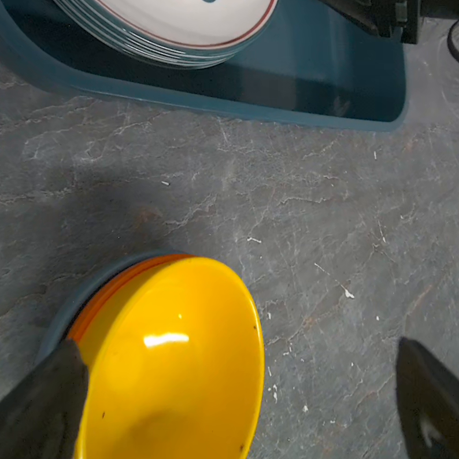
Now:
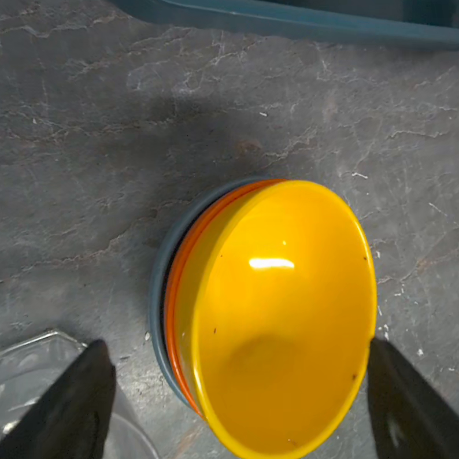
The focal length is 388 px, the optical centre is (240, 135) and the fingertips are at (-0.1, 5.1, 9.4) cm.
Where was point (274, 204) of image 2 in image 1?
[172, 280]
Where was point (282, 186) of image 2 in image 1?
[181, 263]
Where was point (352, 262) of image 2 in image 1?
[243, 331]
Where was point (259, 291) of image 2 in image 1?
[153, 367]
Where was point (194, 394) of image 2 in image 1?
out of view
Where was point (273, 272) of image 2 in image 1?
[167, 347]
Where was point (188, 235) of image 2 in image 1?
[82, 314]
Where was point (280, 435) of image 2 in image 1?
out of view
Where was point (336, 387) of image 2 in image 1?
out of view
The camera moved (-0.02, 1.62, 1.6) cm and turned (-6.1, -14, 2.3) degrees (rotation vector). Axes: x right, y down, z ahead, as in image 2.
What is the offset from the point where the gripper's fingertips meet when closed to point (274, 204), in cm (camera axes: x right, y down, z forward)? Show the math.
In image 1: (172, 280)
Lens distortion: small, but non-square pixels can throw off triangulation
Estimated depth ≈ 18.7 cm
Right of the camera ≈ 1.6 cm
Down from the camera ≈ 3.1 cm
From the fingertips = (right, down, depth) − fingertips = (1.6, 3.1, 18.7) − (-0.1, 5.1, 9.4) = (1.7, -2.0, 9.3) cm
Would the fingertips close on that exact spot? no
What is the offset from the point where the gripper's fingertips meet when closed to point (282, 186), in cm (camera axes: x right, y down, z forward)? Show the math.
In image 1: (181, 263)
Lens distortion: small, but non-square pixels can throw off triangulation
Estimated depth ≈ 17.5 cm
Right of the camera ≈ 1.9 cm
Down from the camera ≈ 2.1 cm
From the fingertips = (right, down, depth) − fingertips = (1.9, 2.1, 17.5) − (-0.1, 5.1, 9.4) = (2.0, -3.0, 8.1) cm
Would the fingertips close on that exact spot? no
